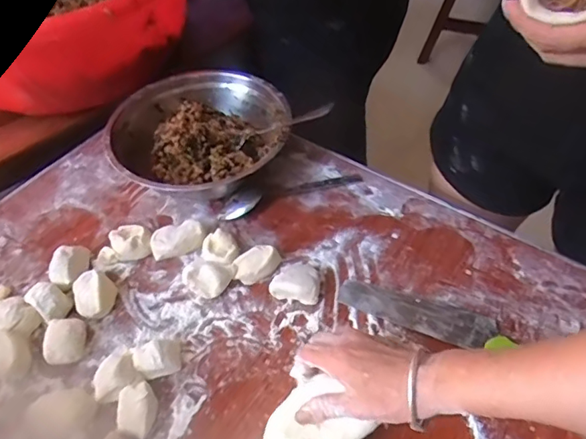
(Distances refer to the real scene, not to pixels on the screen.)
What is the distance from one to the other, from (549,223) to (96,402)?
1.824 ft

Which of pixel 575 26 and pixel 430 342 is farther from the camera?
pixel 430 342

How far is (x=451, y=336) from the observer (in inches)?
20.53

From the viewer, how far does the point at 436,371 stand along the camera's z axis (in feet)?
1.18

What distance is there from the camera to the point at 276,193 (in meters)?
0.67

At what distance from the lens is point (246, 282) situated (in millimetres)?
582

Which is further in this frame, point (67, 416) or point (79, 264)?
point (79, 264)

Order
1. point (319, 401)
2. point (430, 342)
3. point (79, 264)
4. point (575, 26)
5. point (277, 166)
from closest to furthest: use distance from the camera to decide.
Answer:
1. point (575, 26)
2. point (319, 401)
3. point (430, 342)
4. point (79, 264)
5. point (277, 166)

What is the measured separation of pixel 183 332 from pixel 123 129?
310 mm

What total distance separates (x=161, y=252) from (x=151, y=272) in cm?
2.6

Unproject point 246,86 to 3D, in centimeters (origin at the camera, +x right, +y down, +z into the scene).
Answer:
(-6.9, -19.6, 74.2)

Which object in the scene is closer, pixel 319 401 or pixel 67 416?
pixel 319 401

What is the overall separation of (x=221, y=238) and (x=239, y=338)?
4.83 inches

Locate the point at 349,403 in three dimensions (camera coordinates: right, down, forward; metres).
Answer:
(0.044, 0.143, 0.390)

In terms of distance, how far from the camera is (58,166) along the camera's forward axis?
74.5 cm

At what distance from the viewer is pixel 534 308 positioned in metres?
0.55

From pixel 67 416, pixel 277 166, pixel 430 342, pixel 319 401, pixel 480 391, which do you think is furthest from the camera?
pixel 277 166

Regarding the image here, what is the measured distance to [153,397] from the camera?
0.48 m

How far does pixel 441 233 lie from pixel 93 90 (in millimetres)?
517

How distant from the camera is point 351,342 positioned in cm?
41.0

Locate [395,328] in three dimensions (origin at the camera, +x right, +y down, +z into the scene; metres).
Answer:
(0.110, 0.116, 0.539)

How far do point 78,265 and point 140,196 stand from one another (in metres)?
0.13

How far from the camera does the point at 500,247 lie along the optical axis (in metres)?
0.60
